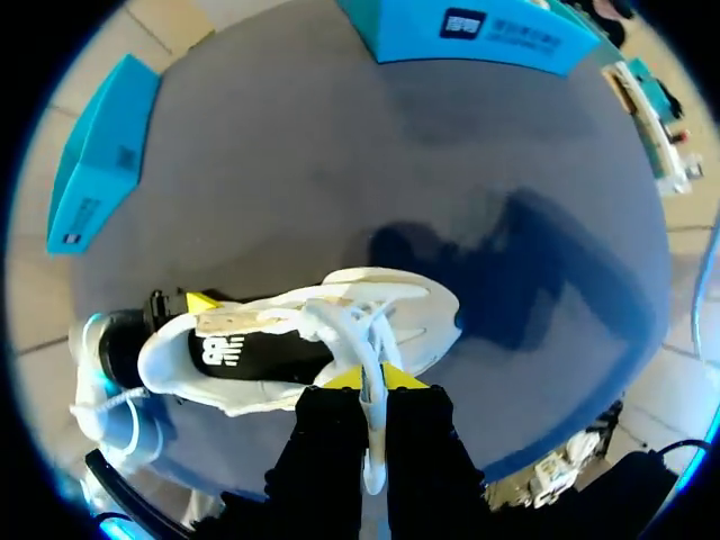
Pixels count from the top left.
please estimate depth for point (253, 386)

18.4 cm.

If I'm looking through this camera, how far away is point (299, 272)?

22.5 cm.

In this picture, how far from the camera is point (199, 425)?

23.9 cm.

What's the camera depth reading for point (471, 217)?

22.2 cm.

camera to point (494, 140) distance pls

21.7 cm.

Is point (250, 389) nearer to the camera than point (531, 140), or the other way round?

Point (250, 389).

